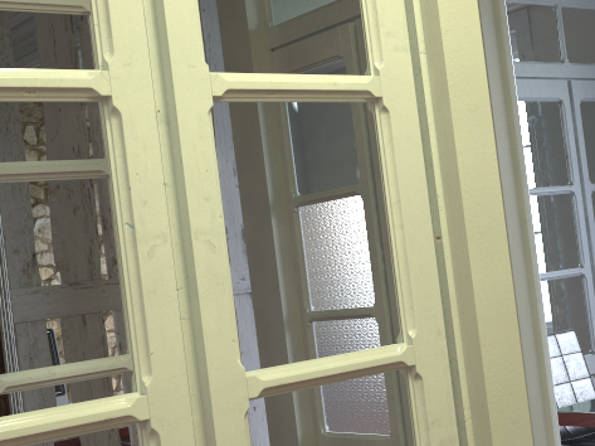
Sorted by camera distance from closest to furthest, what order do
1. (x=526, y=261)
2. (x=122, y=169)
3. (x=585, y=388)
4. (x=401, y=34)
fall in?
(x=122, y=169) < (x=401, y=34) < (x=526, y=261) < (x=585, y=388)

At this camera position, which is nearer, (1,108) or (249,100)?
(249,100)

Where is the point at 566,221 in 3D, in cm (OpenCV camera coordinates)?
(139, -1, 581)

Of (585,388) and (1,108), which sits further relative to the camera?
(585,388)

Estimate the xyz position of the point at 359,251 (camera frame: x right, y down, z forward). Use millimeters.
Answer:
(216, 100, 3925)

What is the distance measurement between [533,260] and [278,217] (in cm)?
114

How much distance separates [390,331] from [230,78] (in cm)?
231

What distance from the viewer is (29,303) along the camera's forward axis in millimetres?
3946

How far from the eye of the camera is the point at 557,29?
594 cm

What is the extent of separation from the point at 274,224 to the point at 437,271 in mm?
2321

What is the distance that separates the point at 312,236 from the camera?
4116mm

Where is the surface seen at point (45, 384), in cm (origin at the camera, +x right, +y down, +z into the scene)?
(-53, 34, 232)

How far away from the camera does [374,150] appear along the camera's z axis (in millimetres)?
3813

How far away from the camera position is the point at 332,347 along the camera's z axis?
4.07 metres

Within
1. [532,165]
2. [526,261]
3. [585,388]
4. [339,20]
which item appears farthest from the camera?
[532,165]

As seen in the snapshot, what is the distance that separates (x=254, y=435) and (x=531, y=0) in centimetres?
275

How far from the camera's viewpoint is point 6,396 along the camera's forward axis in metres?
3.85

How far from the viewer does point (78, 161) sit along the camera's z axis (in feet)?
7.97

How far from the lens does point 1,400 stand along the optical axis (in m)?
3.84

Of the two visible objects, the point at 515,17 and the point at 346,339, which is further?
the point at 515,17

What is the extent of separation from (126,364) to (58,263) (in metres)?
1.69

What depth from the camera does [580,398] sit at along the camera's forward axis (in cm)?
509

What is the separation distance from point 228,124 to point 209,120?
119 inches
